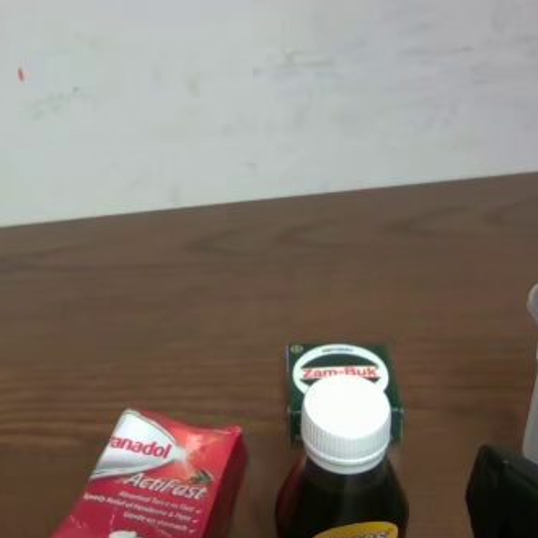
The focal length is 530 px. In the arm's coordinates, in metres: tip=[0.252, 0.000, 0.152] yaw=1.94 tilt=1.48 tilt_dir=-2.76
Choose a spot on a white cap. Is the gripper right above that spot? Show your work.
White cap: at (348, 424)
Spot straight below the gripper: below the image
Offset right in the image ≈ 0.043 m
Offset up in the image ≈ 0.063 m
Image right, in the arm's axes = (cos(yaw), sin(yaw)) = (cos(1.94), sin(1.94)) = (-0.361, 0.933)
Image up, in the arm's axes = (-sin(yaw), cos(yaw)) = (-0.933, -0.361)
Move = offset right × image right + offset up × image up = 0.043 × (-0.361, 0.933) + 0.063 × (-0.933, -0.361) = (-0.074, 0.017) m
Goal = tip + move = (0.252, 0.000) + (-0.074, 0.017) = (0.178, 0.017) m
Length of the move = √((-0.074)² + 0.017²) = 0.076 m
Lined up (within 0.02 m)? 0.076 ≥ 0.02, so no
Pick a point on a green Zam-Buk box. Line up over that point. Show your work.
Green Zam-Buk box: at (318, 361)
Spot straight below the gripper: below the image
Offset right in the image ≈ 0.058 m
Offset up in the image ≈ 0.194 m
Image right, in the arm's axes = (cos(yaw), sin(yaw)) = (cos(1.94), sin(1.94)) = (-0.361, 0.933)
Image up, in the arm's axes = (-sin(yaw), cos(yaw)) = (-0.933, -0.361)
Move = offset right × image right + offset up × image up = 0.058 × (-0.361, 0.933) + 0.194 × (-0.933, -0.361) = (-0.202, -0.016) m
Goal = tip + move = (0.252, 0.000) + (-0.202, -0.016) = (0.050, -0.016) m
Length of the move = √((-0.202)² + (-0.016)²) = 0.203 m
Lined up before moving (within 0.02 m)? 0.203 ≥ 0.02, so no
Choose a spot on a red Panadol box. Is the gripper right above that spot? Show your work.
Red Panadol box: at (144, 525)
Spot straight below the gripper: below the image
Offset right in the image ≈ -0.039 m
Offset up in the image ≈ 0.083 m
Image right, in the arm's axes = (cos(yaw), sin(yaw)) = (cos(1.94), sin(1.94)) = (-0.361, 0.933)
Image up, in the arm's axes = (-sin(yaw), cos(yaw)) = (-0.933, -0.361)
Move = offset right × image right + offset up × image up = -0.039 × (-0.361, 0.933) + 0.083 × (-0.933, -0.361) = (-0.063, -0.066) m
Goal = tip + move = (0.252, 0.000) + (-0.063, -0.066) = (0.189, -0.066) m
Length of the move = √((-0.063)² + (-0.066)²) = 0.091 m
Lined up (within 0.02 m)? 0.091 ≥ 0.02, so no
